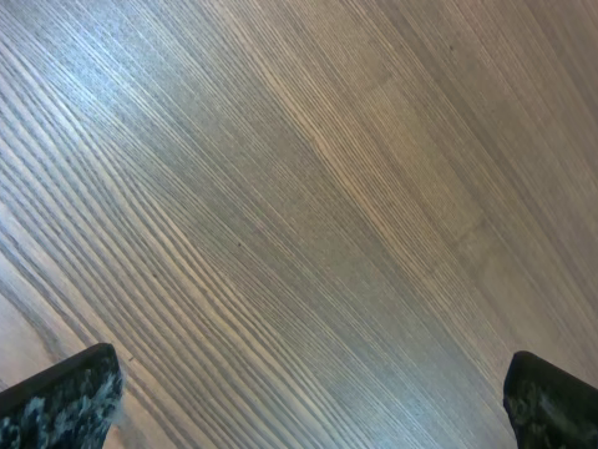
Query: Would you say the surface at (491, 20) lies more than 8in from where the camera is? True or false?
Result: True.
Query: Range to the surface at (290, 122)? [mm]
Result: 326mm.
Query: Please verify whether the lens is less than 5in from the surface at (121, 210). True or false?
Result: False.
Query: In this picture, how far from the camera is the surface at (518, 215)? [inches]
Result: 15.7in.
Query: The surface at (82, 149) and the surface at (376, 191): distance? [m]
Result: 0.228m.
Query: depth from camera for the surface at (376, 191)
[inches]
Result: 13.8in.
